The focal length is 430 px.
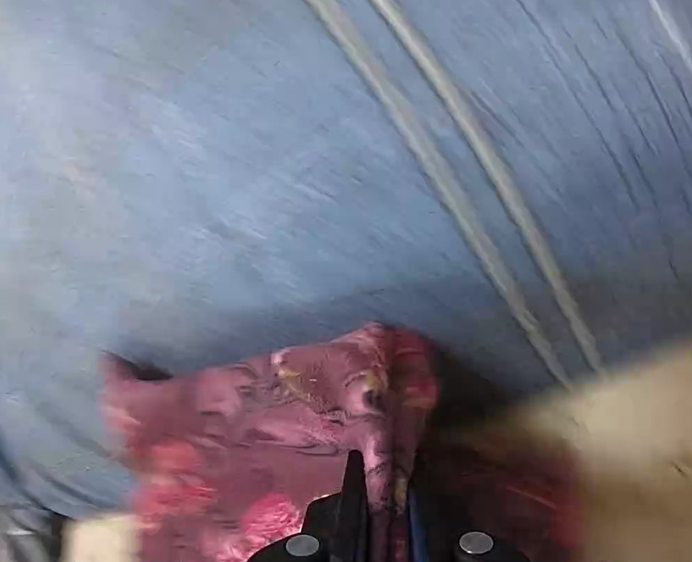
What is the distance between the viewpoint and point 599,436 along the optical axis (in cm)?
12.2

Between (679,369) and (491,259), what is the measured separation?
0.266 ft

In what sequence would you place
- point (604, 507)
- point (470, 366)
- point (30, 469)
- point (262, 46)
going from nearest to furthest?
point (604, 507) < point (262, 46) < point (470, 366) < point (30, 469)

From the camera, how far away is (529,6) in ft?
0.319

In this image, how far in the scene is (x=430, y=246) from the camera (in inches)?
5.54

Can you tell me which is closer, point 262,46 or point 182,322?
point 262,46

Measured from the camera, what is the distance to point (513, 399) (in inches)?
6.16

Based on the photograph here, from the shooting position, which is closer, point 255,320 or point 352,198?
point 352,198

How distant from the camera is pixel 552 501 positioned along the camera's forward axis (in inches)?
4.60

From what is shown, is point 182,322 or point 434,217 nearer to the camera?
point 434,217

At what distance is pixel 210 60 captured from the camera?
0.133 metres

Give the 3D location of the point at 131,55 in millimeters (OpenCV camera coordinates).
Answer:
(-84, -91, 134)

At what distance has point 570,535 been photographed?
0.344ft

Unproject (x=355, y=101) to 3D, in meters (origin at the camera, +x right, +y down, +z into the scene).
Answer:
(0.002, -0.057, 0.127)

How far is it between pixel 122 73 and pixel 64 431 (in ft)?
0.921

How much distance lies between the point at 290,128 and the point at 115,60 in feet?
0.270

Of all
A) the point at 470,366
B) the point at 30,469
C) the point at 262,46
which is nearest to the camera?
the point at 262,46

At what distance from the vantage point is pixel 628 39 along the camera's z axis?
0.297ft

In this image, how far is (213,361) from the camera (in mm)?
192

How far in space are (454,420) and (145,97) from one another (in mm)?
183

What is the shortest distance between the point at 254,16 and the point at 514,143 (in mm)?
95

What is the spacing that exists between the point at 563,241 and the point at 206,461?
15.1 centimetres

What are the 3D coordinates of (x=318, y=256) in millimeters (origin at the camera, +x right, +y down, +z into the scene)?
(-10, -9, 155)
